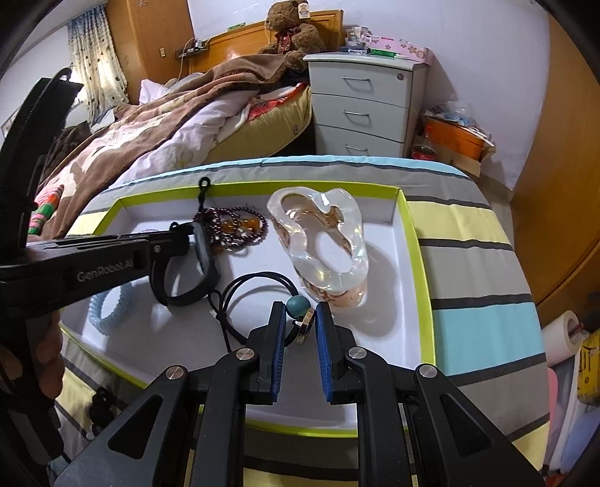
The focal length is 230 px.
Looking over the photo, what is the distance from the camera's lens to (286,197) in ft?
0.500

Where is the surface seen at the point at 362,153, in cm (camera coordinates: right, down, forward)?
(25.9, -39.9, 85.6)

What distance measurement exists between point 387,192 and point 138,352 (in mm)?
213

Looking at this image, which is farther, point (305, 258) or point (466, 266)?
point (466, 266)

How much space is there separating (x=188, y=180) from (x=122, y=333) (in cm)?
19.0

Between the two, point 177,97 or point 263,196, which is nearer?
point 263,196

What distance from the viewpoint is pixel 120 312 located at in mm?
137

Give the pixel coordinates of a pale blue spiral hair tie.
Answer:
(109, 311)

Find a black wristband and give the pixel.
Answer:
(195,277)

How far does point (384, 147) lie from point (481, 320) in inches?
32.43

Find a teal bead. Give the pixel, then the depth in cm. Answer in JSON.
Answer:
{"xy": [297, 304], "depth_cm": 12.1}

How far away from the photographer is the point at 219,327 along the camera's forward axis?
133 mm

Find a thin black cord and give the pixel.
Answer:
[240, 292]

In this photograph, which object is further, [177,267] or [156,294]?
[177,267]

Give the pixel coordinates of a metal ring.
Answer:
(306, 325)

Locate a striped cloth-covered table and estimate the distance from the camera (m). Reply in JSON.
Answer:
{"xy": [476, 262], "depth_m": 0.142}

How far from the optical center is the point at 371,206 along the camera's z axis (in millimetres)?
164

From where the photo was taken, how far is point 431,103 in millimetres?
821

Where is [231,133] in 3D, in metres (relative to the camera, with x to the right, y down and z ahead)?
(-0.214, -0.375, 0.643)

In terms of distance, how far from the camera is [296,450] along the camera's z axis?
0.087 metres

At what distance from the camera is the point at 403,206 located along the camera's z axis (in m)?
0.143

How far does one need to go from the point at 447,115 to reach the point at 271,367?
118.0 cm

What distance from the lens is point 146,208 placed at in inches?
7.86
